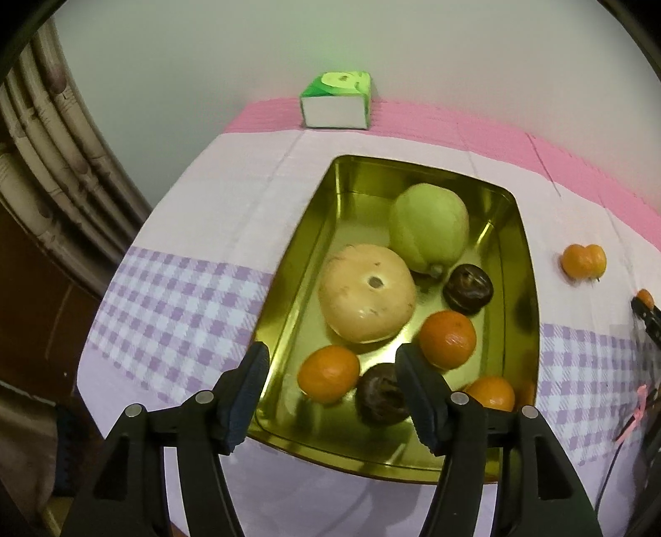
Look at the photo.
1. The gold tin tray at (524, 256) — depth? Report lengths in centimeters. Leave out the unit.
15.8
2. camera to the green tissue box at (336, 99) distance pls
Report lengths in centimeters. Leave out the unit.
30.4
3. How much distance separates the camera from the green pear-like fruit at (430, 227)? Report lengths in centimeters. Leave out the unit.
16.5
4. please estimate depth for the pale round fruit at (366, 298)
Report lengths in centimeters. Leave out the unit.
14.5
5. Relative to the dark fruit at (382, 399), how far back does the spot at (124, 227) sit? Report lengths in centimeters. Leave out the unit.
63.6
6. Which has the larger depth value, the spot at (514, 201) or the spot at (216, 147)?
spot at (216, 147)
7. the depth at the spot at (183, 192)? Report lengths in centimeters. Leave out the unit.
29.7
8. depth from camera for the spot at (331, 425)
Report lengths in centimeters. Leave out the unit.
14.9
